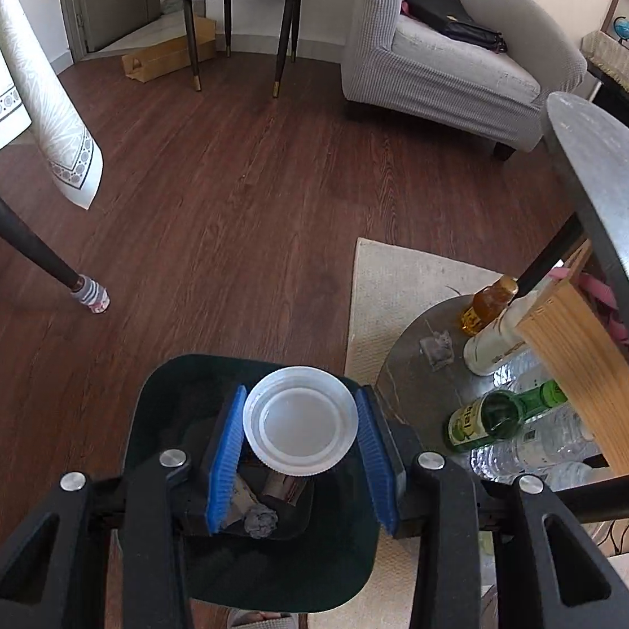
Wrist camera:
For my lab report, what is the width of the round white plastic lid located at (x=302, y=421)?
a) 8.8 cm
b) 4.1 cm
b
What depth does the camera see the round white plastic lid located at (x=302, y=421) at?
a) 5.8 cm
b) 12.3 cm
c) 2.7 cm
b
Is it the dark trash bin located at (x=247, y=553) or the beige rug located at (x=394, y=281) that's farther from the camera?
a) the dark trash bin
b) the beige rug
b
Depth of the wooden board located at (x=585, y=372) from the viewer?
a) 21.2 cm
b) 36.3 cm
a
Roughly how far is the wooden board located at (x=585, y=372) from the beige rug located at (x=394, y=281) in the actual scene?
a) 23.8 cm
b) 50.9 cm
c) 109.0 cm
b
